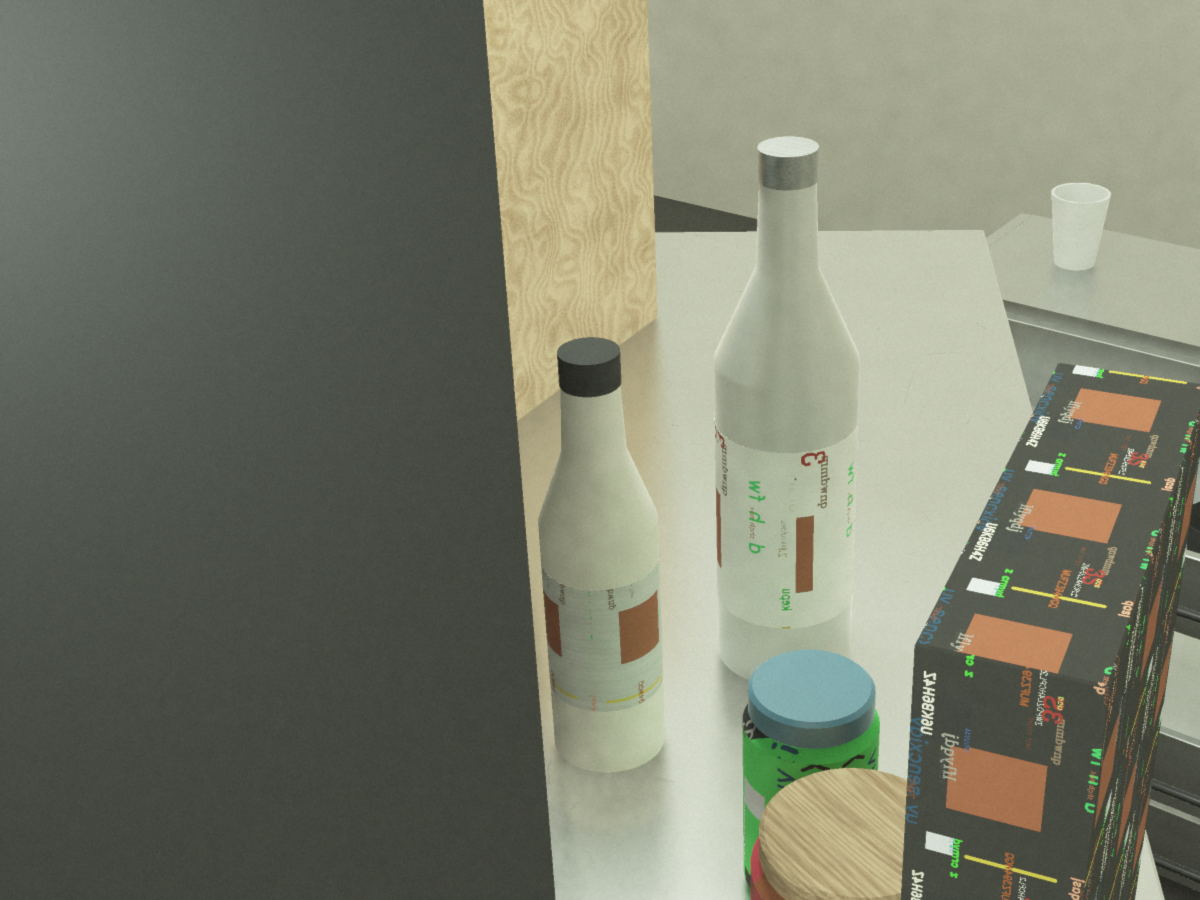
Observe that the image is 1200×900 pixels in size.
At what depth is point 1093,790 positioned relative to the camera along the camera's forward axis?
48.6 centimetres

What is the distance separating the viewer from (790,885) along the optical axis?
0.67m

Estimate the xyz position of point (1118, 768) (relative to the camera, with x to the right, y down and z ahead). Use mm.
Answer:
(166, 102, 542)

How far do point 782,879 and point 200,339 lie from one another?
35.3 cm

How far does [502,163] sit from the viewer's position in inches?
44.89

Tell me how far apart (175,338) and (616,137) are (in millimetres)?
846

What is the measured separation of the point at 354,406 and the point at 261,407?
0.03 m

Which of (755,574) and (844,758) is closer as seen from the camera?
(844,758)

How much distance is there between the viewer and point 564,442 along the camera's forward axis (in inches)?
32.06

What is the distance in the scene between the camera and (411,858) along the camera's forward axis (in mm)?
539

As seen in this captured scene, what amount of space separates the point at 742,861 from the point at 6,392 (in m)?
0.49

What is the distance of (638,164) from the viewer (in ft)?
4.24

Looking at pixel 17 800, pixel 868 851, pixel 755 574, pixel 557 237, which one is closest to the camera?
pixel 17 800

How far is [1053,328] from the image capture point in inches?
76.21

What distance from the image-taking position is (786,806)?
0.71 meters

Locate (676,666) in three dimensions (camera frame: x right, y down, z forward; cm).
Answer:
(4.4, 12.3, 96.3)

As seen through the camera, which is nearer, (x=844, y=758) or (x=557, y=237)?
(x=844, y=758)
